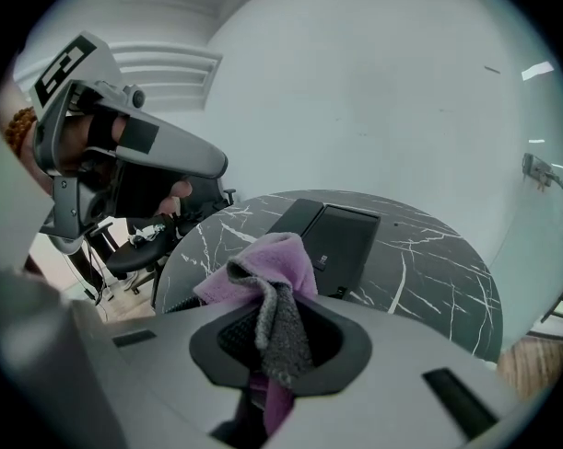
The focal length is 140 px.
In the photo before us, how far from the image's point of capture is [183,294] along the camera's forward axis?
0.551 ft

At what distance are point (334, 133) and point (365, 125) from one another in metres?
0.156

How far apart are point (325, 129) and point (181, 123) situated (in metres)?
1.532

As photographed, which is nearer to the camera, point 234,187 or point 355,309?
point 355,309

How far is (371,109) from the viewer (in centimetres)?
45.3

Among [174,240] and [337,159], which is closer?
[337,159]

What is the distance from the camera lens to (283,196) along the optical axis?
0.606m

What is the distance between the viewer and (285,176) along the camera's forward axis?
2.954 feet

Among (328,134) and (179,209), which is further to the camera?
(179,209)

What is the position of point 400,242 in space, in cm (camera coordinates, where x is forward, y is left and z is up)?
(24.8, -25.9, -3.9)

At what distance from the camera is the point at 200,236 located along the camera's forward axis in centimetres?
32.7

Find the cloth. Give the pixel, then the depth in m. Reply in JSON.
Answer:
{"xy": [270, 304], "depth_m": 0.081}

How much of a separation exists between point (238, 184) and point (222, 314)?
1.343 meters

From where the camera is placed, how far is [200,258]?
24.6cm

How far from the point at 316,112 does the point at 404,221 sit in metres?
0.681

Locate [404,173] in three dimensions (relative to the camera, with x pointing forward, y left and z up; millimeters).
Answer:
(471, -534, 224)

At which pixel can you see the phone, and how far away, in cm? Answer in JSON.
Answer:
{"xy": [331, 235], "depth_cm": 14.6}

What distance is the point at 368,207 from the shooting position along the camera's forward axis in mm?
441

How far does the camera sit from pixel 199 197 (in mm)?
1286
